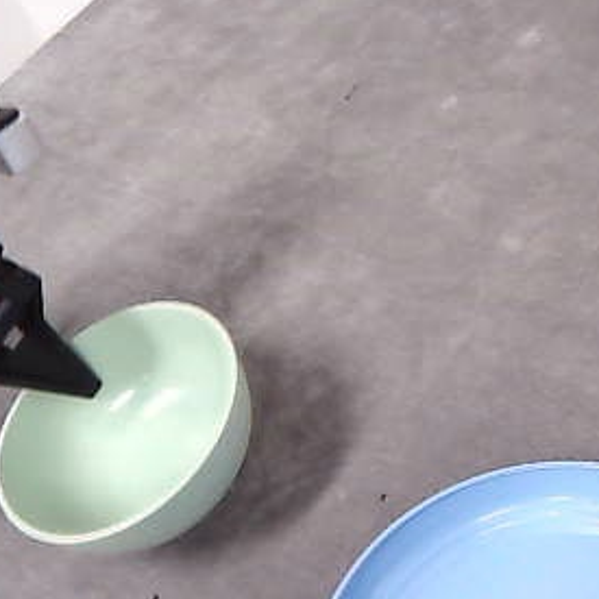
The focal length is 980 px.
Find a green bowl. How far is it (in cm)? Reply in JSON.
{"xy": [116, 471], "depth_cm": 52.0}
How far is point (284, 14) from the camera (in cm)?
77.7
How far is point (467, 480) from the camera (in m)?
0.463
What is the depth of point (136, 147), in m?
0.732
